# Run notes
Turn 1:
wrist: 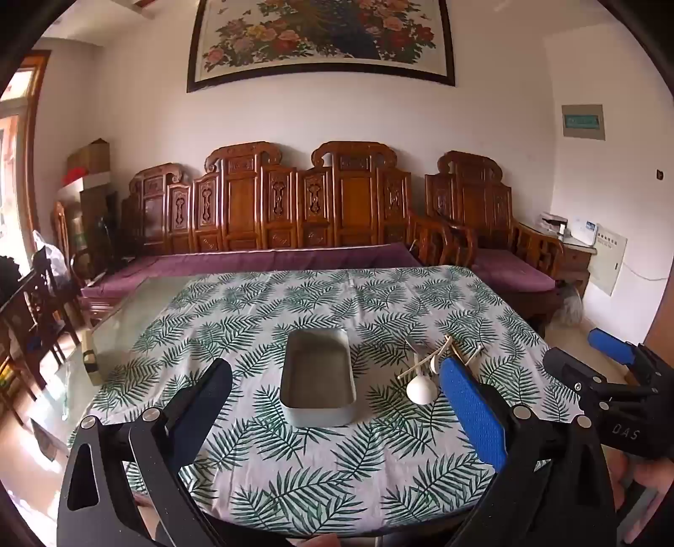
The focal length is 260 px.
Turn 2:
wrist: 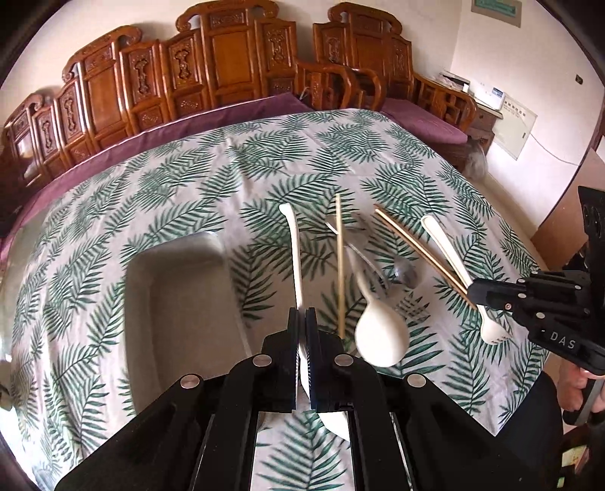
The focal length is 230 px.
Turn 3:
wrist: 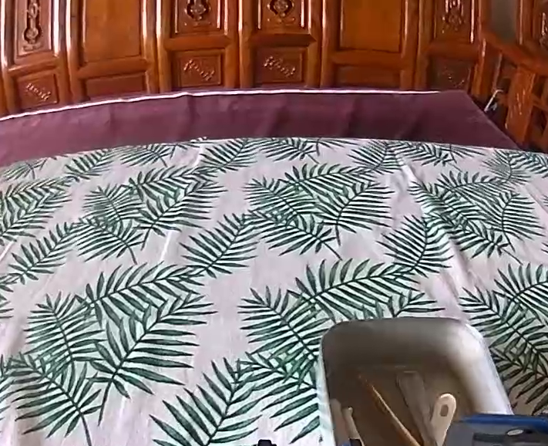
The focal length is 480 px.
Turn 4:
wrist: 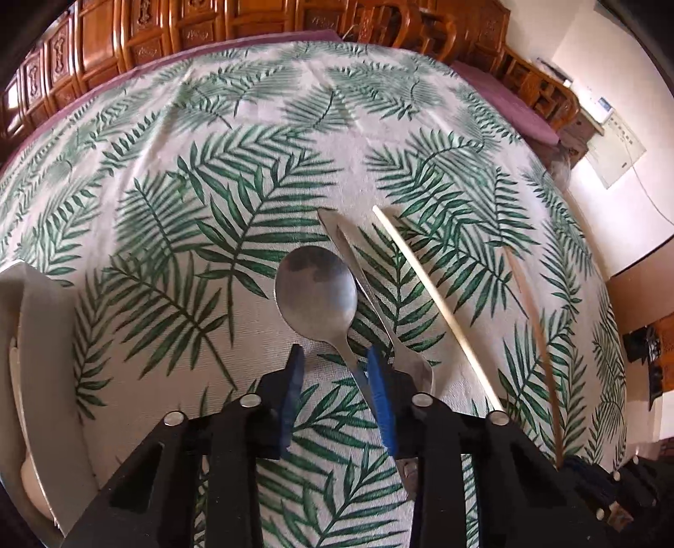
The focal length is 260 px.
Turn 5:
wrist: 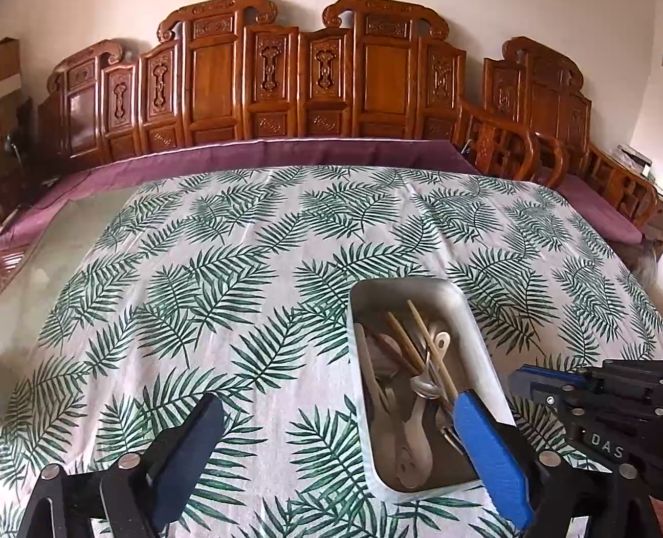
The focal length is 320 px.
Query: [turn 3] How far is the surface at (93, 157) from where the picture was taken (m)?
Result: Approx. 0.69 metres.
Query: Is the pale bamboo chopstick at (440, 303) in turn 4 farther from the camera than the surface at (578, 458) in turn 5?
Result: No.
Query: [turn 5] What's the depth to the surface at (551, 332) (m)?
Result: Approx. 0.34 metres.
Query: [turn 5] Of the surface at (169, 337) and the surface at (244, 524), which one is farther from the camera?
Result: The surface at (169, 337).
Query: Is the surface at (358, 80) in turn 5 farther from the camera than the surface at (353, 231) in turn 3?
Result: Yes.
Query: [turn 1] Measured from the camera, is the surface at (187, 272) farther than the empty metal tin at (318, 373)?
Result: Yes.
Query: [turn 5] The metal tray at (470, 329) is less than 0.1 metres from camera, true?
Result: No.
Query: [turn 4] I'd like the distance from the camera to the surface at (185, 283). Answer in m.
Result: Approx. 0.14 metres.
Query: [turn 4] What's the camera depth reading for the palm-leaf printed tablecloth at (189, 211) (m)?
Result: Approx. 0.15 metres.
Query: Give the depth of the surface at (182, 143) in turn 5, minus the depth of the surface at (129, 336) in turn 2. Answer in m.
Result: 1.02 metres.
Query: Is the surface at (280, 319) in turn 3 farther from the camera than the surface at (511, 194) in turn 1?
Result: No.
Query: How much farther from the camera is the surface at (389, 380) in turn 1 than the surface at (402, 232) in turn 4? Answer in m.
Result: 0.31 metres.
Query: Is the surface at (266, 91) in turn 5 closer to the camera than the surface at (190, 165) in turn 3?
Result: No.
